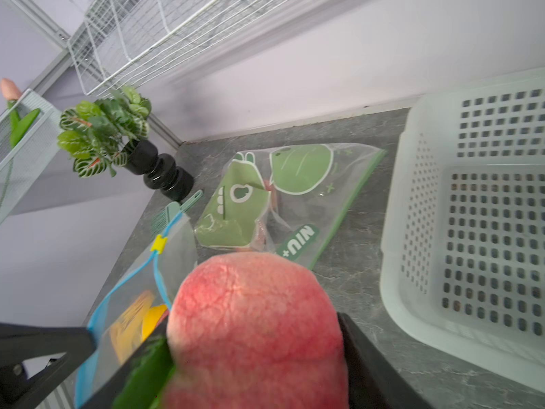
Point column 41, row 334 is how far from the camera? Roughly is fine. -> 0.14 metres
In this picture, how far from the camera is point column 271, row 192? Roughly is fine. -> 0.38 metres
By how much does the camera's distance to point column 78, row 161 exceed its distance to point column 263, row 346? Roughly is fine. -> 0.37 metres
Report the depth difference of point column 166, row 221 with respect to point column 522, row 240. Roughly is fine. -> 0.35 metres
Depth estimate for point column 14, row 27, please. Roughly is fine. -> 0.50 metres
